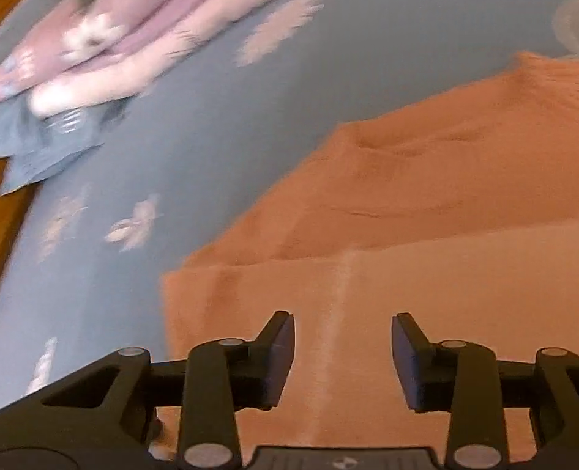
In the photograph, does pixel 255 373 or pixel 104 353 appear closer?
pixel 255 373

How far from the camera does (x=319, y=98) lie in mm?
395

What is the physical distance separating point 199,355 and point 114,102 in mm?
906

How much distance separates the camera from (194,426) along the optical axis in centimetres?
6.7

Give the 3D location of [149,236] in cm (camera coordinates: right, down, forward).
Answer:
(-15.9, 0.3, 49.9)

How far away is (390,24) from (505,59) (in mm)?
144

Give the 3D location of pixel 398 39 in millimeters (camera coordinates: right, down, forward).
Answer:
(91, -171, 363)

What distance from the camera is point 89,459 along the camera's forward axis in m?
0.055

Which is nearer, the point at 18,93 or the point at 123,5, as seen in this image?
the point at 123,5

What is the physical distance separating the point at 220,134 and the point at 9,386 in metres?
0.575

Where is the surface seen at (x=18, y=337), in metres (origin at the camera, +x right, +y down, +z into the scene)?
(-0.497, 0.186, 0.708)

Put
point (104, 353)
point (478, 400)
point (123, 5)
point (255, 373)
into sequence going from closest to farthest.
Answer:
point (478, 400)
point (255, 373)
point (104, 353)
point (123, 5)

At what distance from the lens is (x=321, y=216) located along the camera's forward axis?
29.6cm

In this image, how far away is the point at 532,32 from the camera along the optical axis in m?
0.265

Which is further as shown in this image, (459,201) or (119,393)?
(459,201)

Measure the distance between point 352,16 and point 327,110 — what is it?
0.139m

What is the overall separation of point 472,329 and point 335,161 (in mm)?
165

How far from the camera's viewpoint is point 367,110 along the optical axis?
342mm

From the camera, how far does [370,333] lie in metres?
0.222

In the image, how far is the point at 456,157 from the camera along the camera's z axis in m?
0.250

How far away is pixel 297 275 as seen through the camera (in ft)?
0.918

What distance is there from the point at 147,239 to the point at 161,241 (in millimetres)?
40

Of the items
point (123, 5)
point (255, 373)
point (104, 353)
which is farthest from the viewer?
point (123, 5)
